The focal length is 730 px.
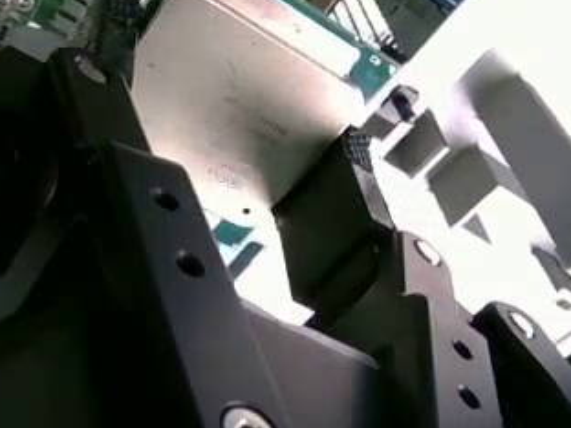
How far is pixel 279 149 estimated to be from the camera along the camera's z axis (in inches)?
6.30

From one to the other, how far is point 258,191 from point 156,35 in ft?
0.137

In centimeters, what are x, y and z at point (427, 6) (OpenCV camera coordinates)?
(4.6, -6.9, 25.4)

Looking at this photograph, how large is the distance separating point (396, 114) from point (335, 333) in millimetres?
123

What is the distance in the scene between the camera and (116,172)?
0.089 metres

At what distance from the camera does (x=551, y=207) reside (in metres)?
0.355

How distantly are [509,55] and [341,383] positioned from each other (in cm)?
35.5

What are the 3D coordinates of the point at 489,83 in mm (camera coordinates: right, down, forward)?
(110, -71, 425)

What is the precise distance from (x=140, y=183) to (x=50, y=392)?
30mm

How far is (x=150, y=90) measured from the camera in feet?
0.480

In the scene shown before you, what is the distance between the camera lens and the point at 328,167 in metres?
0.160

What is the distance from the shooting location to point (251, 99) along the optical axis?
0.153 meters

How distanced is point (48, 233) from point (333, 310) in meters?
0.062

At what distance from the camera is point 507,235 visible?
49.7cm

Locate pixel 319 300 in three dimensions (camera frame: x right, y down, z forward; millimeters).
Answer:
(6, 17, 145)

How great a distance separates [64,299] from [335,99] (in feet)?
0.301

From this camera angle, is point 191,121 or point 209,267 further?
point 191,121

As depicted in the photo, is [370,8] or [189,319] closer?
[189,319]

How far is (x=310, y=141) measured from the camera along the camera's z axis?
0.161 m

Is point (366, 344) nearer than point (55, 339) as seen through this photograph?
No

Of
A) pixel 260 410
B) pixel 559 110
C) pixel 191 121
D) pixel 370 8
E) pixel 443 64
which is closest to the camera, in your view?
pixel 260 410

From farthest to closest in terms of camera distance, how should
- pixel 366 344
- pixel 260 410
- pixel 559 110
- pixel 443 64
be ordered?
1. pixel 559 110
2. pixel 443 64
3. pixel 366 344
4. pixel 260 410

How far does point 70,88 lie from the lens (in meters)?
0.104
